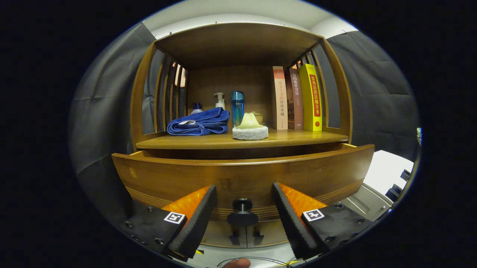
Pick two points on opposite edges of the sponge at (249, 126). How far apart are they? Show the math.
True size ≈ 7.3 cm
Edge pixels: (234, 126), (266, 126)
Size in pixels = 266 − 234 = 32 px
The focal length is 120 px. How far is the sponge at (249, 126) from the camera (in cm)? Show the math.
Depth = focal length × true size ÷ size in pixels = 120 × 7.3 ÷ 32 = 27.4 cm
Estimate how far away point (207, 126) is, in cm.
35.8
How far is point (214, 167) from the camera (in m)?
0.147
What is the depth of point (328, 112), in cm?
34.4
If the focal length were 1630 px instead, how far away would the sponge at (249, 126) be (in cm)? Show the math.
Depth = focal length × true size ÷ size in pixels = 1630 × 7.3 ÷ 32 = 371.8 cm
